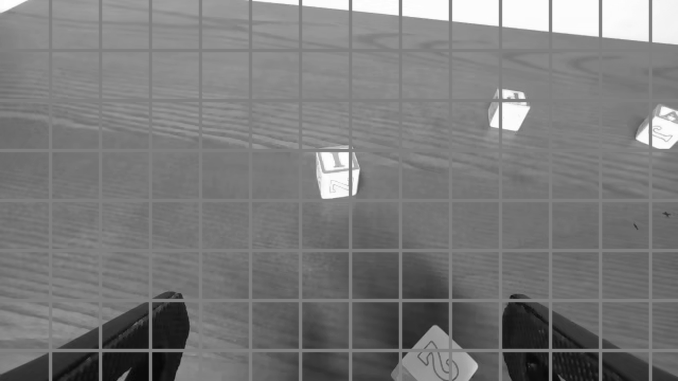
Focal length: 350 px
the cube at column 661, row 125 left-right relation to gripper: right
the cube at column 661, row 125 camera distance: 13.3 in
